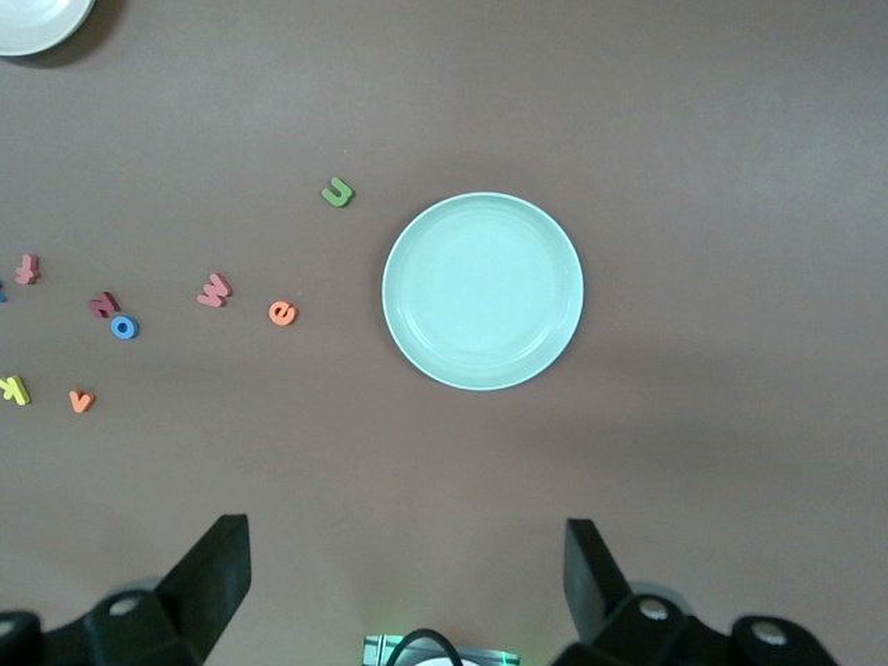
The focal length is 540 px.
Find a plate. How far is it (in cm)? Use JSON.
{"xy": [482, 278], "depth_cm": 54.4}
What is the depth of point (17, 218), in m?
0.55
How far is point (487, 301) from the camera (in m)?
0.55
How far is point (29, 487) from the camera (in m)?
0.63
